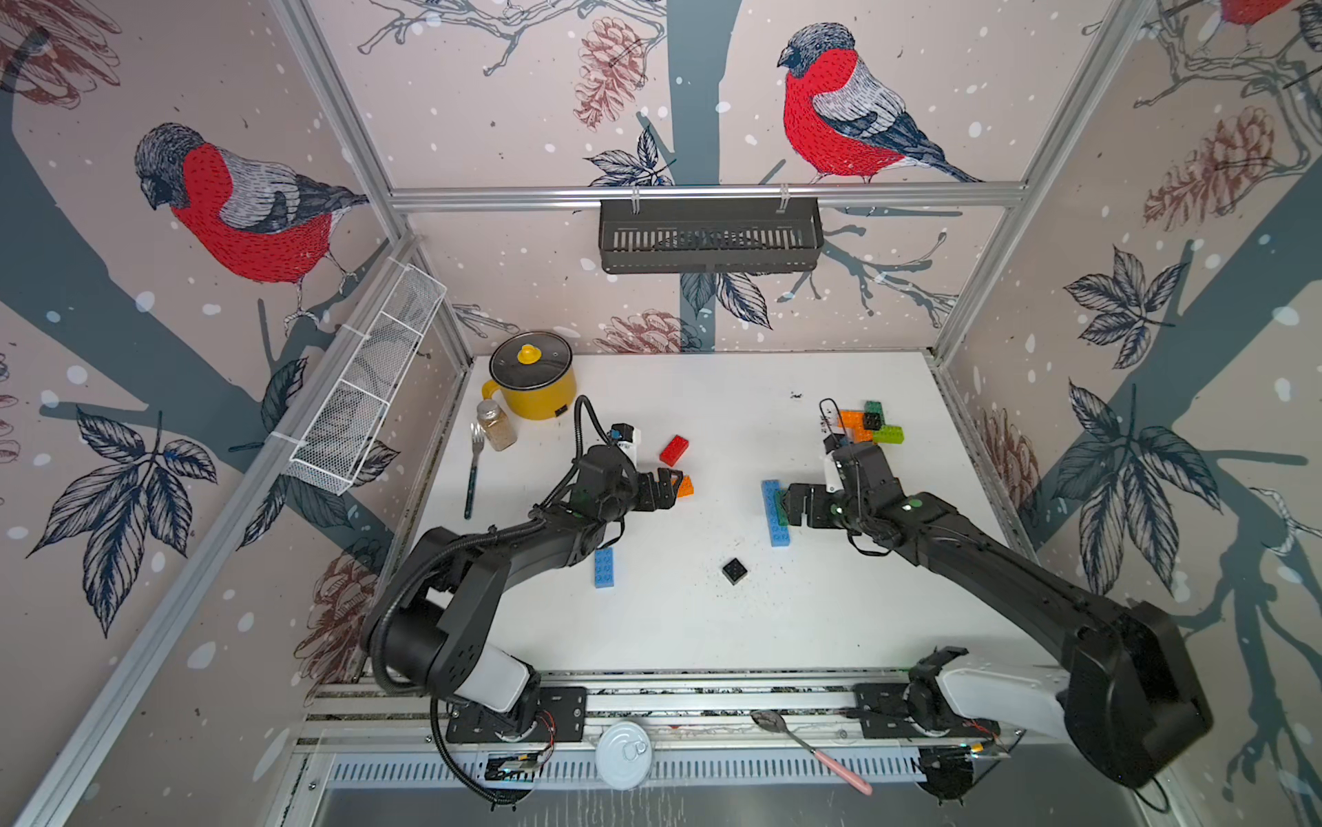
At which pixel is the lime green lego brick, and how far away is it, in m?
(887, 434), 1.033 m
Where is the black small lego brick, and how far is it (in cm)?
(733, 570), 87.0 cm
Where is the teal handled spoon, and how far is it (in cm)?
(477, 435), 107.4 cm
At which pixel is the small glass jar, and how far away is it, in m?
(499, 433), 1.020 m
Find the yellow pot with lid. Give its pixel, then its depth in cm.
(531, 373), 111.1 cm
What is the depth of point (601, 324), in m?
1.214
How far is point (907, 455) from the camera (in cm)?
104.0
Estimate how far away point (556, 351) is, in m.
1.071
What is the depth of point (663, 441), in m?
1.048
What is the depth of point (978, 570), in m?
0.521
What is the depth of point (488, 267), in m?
1.083
